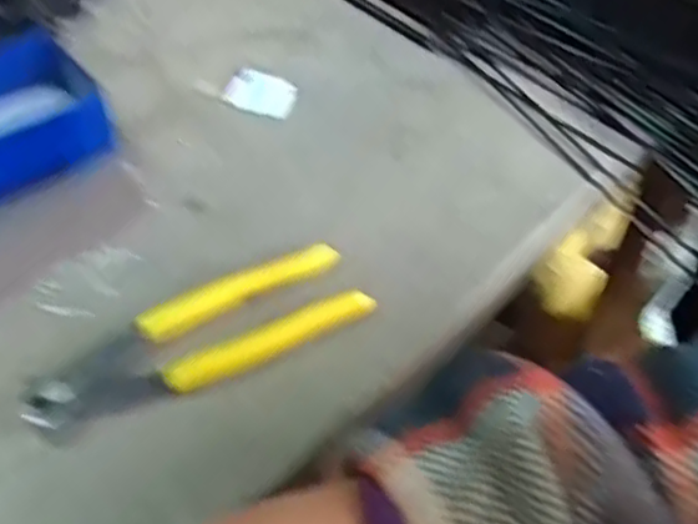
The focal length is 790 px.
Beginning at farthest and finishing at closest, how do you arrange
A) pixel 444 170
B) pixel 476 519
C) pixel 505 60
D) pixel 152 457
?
pixel 505 60
pixel 444 170
pixel 152 457
pixel 476 519

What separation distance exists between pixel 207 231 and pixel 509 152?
0.639 feet

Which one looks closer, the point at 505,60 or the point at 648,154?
the point at 648,154

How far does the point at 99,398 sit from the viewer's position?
36.1 centimetres

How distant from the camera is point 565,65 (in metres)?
0.544

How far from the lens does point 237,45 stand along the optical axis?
1.883 ft

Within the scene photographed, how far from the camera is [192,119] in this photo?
0.513 m

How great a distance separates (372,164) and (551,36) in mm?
171

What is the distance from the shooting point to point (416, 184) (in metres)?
0.479

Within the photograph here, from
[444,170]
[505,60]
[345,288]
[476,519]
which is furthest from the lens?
[505,60]

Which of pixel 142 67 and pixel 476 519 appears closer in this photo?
pixel 476 519

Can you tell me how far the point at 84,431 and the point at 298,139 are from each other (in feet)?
0.764

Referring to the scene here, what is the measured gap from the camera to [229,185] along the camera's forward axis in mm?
467

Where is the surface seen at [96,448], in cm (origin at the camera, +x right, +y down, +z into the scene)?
(-11.1, 8.2, 34.9)

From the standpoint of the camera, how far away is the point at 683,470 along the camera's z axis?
0.242 meters

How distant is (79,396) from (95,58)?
30.3cm

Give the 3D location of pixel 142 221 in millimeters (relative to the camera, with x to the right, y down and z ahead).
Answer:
(-117, -23, 448)

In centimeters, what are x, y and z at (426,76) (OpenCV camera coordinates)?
(5.5, -13.0, 55.3)

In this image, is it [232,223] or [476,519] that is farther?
[232,223]

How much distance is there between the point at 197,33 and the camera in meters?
0.590

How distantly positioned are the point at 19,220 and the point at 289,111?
7.17 inches

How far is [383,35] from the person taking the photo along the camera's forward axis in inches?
23.04
